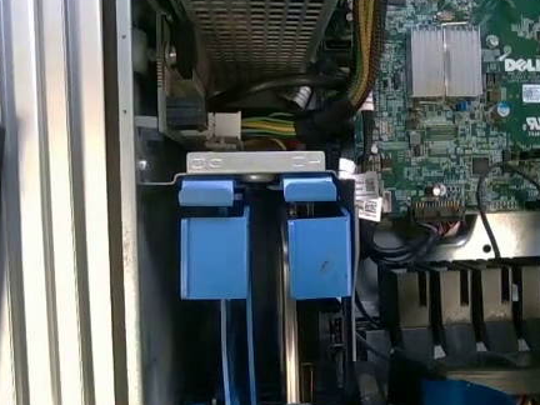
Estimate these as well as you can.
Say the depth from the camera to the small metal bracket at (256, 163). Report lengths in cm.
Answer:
Close to 15.6 cm.
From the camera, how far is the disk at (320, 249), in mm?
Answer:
Estimated at 158 mm.
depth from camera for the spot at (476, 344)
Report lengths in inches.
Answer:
Roughly 8.7 in.
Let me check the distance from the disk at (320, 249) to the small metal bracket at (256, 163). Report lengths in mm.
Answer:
That's roughly 34 mm.
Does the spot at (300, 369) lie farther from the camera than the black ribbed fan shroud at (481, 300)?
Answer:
No
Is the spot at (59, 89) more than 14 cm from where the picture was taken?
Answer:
Yes
